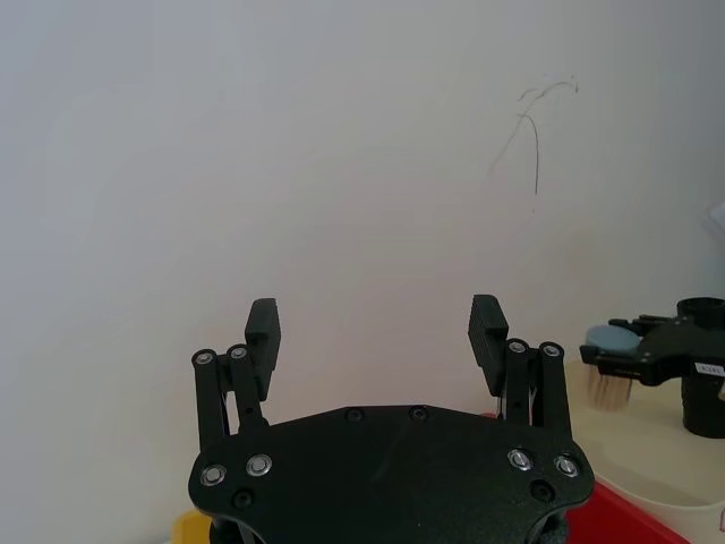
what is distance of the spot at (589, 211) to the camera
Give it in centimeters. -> Roughly 65.7 cm.
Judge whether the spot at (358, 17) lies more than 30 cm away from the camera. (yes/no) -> Yes.
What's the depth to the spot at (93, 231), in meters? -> 0.422 m from the camera.
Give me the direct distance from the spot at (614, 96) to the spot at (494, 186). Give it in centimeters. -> It's about 24.2 cm.
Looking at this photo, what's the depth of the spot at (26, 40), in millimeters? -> About 378 mm from the camera.
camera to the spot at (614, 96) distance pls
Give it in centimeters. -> The depth is 64.1 cm.
